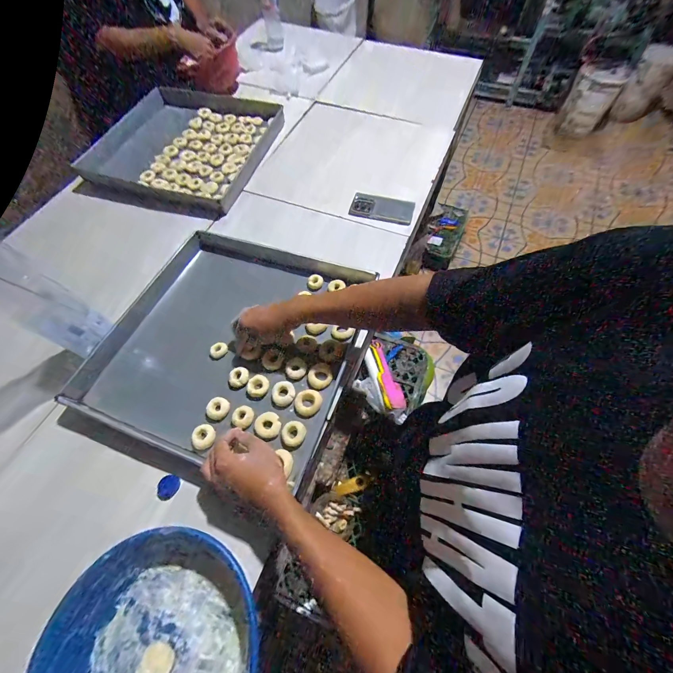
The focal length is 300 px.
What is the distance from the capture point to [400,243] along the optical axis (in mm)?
804

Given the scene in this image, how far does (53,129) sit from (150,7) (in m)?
0.51

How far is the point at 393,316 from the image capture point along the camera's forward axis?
0.46 metres

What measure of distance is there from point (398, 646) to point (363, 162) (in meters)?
1.49

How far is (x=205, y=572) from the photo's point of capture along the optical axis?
0.44 meters

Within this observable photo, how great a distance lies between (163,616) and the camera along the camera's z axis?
1.389 ft

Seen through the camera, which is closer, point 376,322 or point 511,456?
point 511,456

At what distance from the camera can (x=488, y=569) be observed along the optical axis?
22.6 centimetres

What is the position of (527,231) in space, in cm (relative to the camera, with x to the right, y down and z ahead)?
(131.2, -72.1, 206.1)

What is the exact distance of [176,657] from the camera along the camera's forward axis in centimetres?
39.9

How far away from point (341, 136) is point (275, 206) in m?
0.59

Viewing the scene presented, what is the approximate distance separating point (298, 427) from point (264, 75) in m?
1.32

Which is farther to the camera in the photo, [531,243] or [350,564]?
[531,243]

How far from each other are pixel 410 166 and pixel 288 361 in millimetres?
1154

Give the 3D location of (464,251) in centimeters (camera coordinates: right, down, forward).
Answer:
(82.5, -54.4, 192.8)

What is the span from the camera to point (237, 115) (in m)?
1.01

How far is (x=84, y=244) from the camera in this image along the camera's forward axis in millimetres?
836

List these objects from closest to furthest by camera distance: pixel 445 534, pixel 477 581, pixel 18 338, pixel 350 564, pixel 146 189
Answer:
pixel 477 581 → pixel 445 534 → pixel 350 564 → pixel 18 338 → pixel 146 189

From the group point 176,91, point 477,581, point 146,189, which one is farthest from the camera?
point 176,91

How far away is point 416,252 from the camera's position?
1798mm

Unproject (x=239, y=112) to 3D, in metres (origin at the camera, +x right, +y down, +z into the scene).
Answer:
(-0.333, -0.765, 1.025)

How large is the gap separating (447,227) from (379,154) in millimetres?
805

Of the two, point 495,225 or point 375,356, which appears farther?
point 495,225
